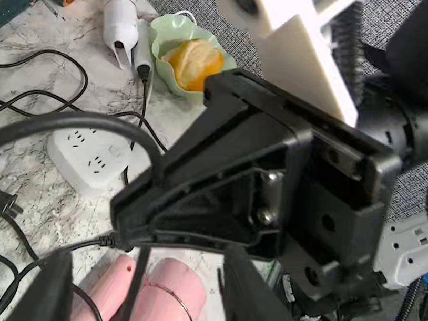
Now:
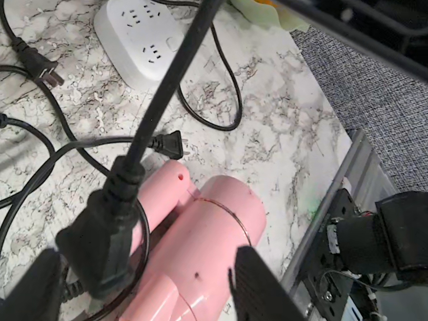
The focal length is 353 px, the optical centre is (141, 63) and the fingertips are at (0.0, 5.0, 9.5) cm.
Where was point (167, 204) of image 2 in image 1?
[118, 296]
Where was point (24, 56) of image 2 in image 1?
out of view
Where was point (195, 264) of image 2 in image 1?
out of view
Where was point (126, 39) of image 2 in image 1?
[73, 158]
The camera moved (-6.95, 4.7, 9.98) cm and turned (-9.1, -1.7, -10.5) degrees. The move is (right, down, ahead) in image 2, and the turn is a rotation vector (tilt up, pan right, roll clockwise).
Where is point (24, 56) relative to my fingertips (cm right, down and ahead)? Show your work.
Same point in image 1: out of view, so can't triangulate
Depth ≈ 29.1 cm
Right of the camera = (x − centre x) × depth ÷ focal length = (24 − 141) × 29.1 ÷ 353 = -9.6 cm
Down from the camera = (y − centre y) × depth ÷ focal length = (56 − 63) × 29.1 ÷ 353 = -0.6 cm
Offset = (right, down, depth) − fingertips = (-9.6, -0.6, 29.1) − (0.0, 5.0, 9.5) = (-9.6, -5.6, 19.6) cm
Would closing now pinch that exact spot? no
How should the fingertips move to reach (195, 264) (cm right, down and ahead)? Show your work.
Same point in image 1: out of view, so can't triangulate
Depth ≈ 25.4 cm
Right of the camera ≈ 3.9 cm
Down from the camera ≈ 13.6 cm
Offset = (right, down, depth) − fingertips = (3.9, 13.6, 25.4) − (0.0, 5.0, 9.5) = (3.9, 8.6, 15.9) cm
Would closing now pinch that exact spot? no
